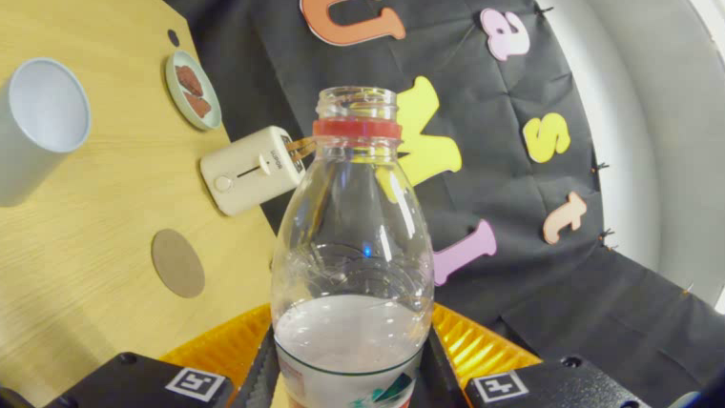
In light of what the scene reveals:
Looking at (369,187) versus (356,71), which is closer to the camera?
(369,187)

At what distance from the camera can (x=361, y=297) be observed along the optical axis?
3.60 inches

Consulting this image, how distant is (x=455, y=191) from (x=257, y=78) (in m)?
0.746

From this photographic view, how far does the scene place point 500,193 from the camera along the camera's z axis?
108.0 centimetres

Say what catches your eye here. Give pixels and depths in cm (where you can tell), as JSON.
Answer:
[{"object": "bottle", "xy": [352, 276], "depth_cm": 9.2}, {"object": "counter", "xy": [47, 276]}]

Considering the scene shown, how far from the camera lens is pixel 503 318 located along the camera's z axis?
111.4 cm

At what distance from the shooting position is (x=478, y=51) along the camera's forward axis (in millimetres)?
941

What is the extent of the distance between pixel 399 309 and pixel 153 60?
2.164ft

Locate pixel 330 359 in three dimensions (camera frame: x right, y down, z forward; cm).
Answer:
(-1.0, 5.9, 9.1)

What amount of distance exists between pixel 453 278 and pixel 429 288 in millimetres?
1076

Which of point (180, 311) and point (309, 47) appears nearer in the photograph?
point (180, 311)

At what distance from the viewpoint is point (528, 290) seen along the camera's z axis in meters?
1.187

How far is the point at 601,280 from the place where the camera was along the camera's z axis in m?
1.048

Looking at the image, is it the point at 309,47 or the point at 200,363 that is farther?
the point at 309,47

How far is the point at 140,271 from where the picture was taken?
0.275 m

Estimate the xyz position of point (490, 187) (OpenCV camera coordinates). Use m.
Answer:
(0.463, -0.063, 1.061)

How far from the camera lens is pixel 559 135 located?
112.3cm

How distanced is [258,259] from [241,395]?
1.918 feet
